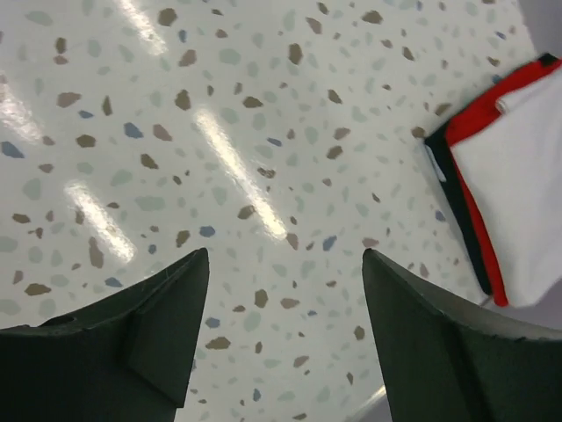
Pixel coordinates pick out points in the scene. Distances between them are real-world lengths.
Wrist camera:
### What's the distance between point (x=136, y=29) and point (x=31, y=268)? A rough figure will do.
About 24 cm.

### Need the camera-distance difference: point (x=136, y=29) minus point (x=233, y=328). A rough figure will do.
About -6 cm.

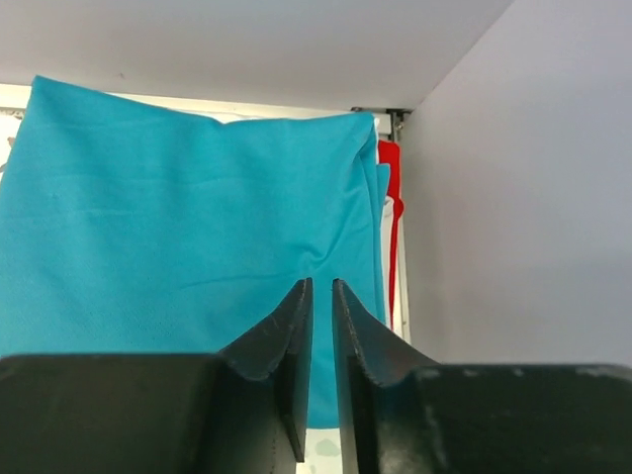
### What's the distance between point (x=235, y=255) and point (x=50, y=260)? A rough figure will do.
About 10 cm.

